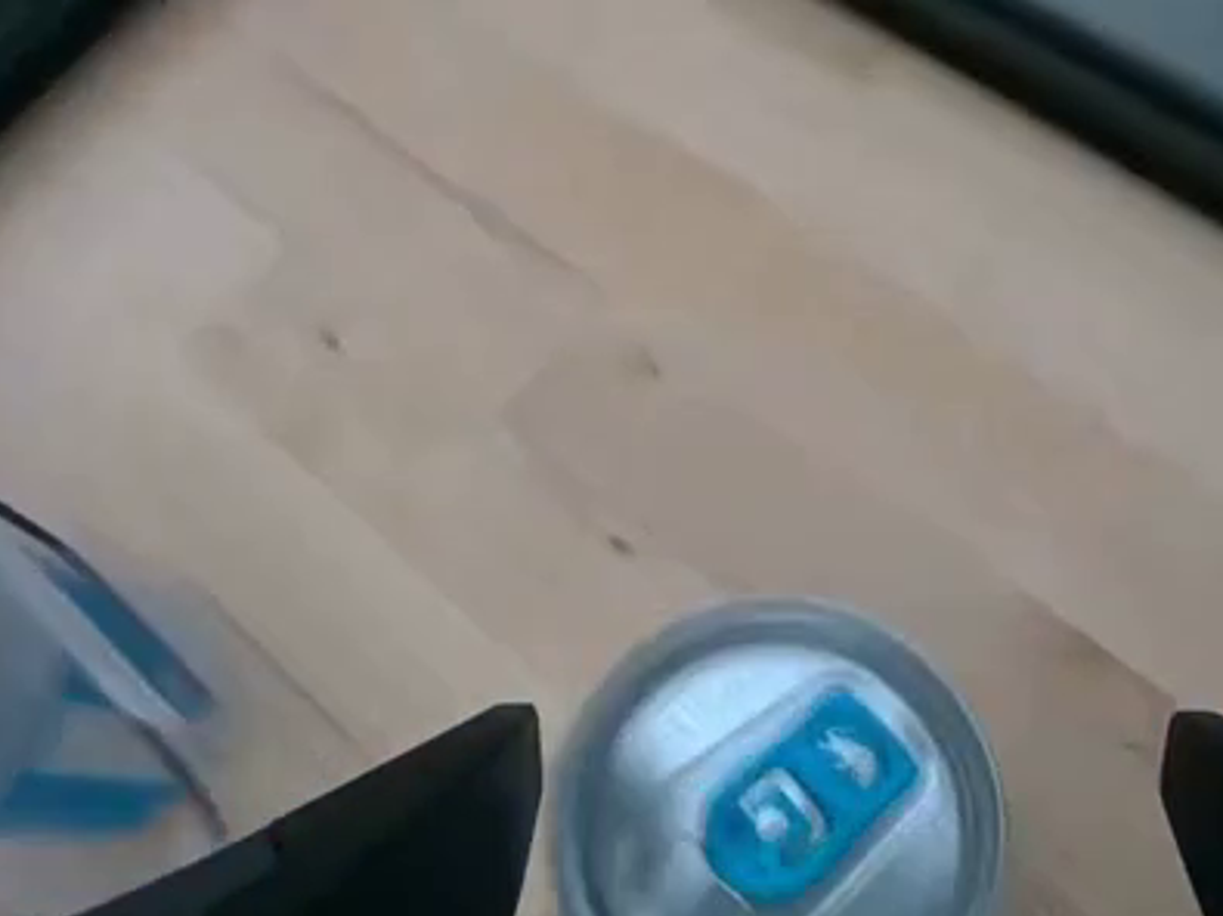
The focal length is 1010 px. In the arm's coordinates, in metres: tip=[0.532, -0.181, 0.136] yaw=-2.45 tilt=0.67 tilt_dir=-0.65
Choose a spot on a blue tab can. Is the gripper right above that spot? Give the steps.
Blue tab can: at (778, 803)
Spot straight below the gripper: (859, 737)
Offset right in the picture ≈ -0.009 m
Offset up in the picture ≈ -0.007 m
Picture right, in the arm's axes = (cos(yaw), sin(yaw)) = (cos(-2.45), sin(-2.45)) = (-0.770, -0.638)
Picture up, in the arm's axes = (-sin(yaw), cos(yaw)) = (0.638, -0.770)
Move = offset right · picture right + offset up · picture up = -0.009 · (-0.770, -0.638) + (-0.007) · (0.638, -0.770) = (0.002, 0.011) m
Target = tip + move = (0.532, -0.181) + (0.002, 0.011) = (0.534, -0.170) m
Length of the move = √(0.002² + 0.011²) = 0.011 m
Lined up (within 0.02 m)? 0.011 < 0.02, so yes
